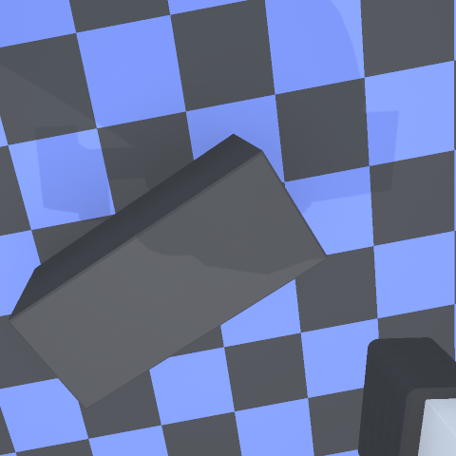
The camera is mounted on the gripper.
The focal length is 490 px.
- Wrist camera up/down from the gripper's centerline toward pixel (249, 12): up
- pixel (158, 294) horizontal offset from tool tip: 4 mm left
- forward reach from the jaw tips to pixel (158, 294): 83 mm
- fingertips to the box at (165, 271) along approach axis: 83 mm
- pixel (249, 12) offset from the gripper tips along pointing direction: 136 mm
